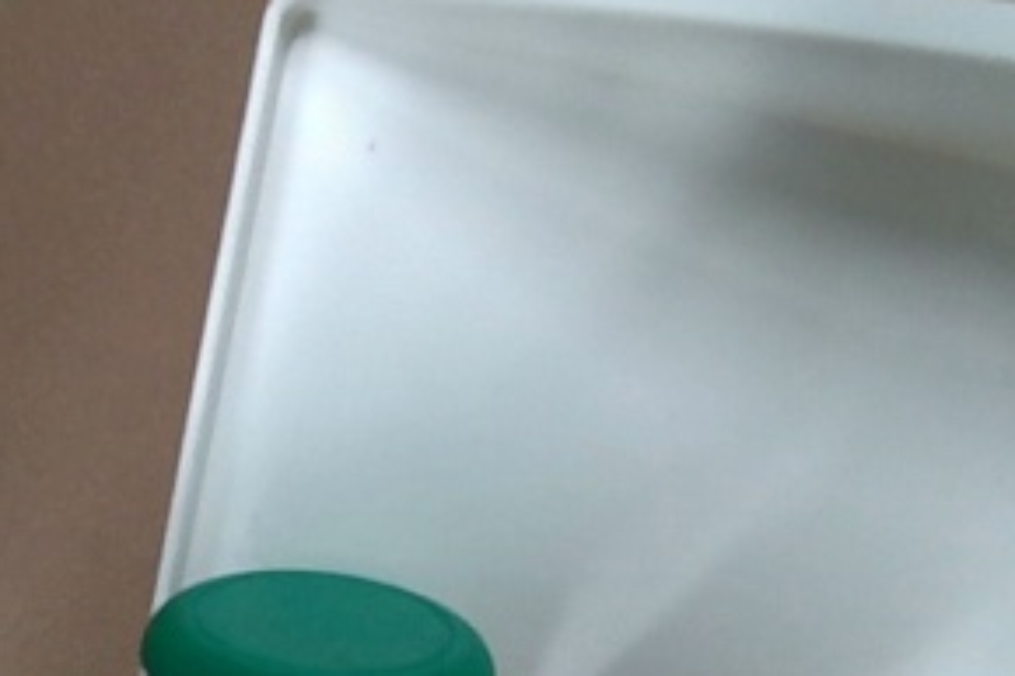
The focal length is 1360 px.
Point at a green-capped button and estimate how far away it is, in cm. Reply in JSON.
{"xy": [330, 670], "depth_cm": 13.8}
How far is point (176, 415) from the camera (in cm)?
24.8
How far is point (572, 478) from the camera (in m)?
0.200
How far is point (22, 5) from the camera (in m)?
0.235
